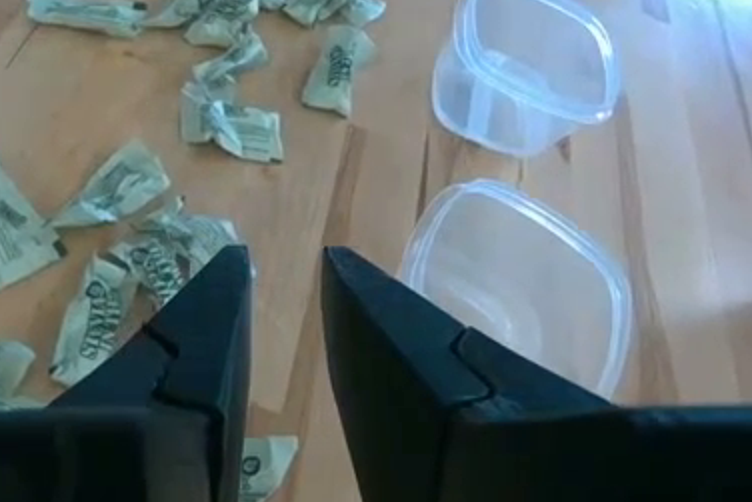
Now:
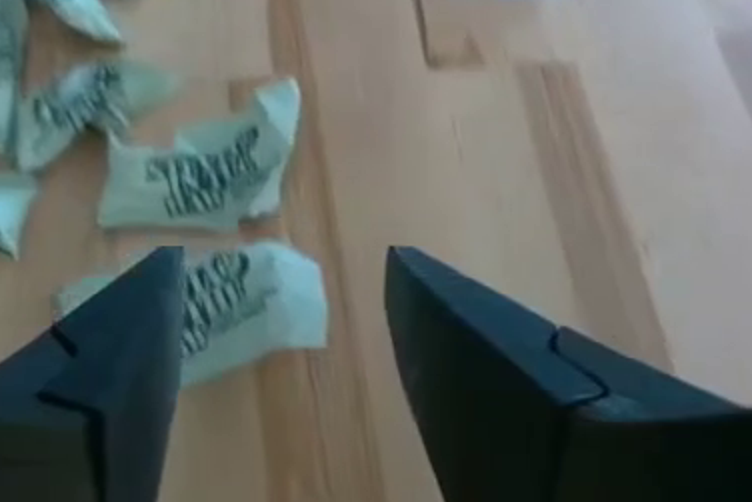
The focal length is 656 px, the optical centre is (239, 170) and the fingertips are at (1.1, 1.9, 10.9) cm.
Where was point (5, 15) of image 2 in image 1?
[121, 292]
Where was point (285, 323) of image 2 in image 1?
out of view
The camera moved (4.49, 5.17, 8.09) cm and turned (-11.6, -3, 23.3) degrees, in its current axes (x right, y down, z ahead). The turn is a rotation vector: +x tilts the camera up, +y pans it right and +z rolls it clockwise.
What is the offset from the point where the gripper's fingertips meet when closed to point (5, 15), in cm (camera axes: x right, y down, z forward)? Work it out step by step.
Same point in image 1: (121, 292)
Lens distortion: small
With the camera's turn undone = (121, 292) rotated by (11.6, 3, -23.3) degrees = (187, 190)
Shift in x = 187 - 5 = 182 px
Pixels from centre = 187 - 239 = -52 px
Depth = (focal length * move right - pixels from centre * move ahead) / shift = (656 * 4.49 - (-52) * 8.09) / 182 = (2945.44 - (-420.68)) / 182 = 3366.12 / 182 = 18.5 cm
Right of the camera = (x - centre x) * depth / focal length = (5 - 239) * 18.5 / 656 = -6.6 cm
Down from the camera = (y - centre y) * depth / focal length = (15 - 170) * 18.5 / 656 = -4.4 cm
Offset = (right, down, depth) - fingertips = (-6.6, -4.4, 18.5) - (1.1, 1.9, 10.9) = (-7.7, -6.3, 7.6) cm
Between the fingers? no
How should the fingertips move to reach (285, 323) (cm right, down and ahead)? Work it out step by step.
Same point in image 1: out of view, so can't triangulate
Depth ≈ 14.0 cm
Right of the camera = (x - centre x) * depth / focal length = (285 - 239) * 14.0 / 656 = 1.0 cm
Down from the camera = (y - centre y) * depth / focal length = (323 - 170) * 14.0 / 656 = 3.3 cm
Offset = (right, down, depth) - fingertips = (1.0, 3.3, 14.0) - (1.1, 1.9, 10.9) = (-0.1, 1.4, 3.1) cm
Between the fingers? no
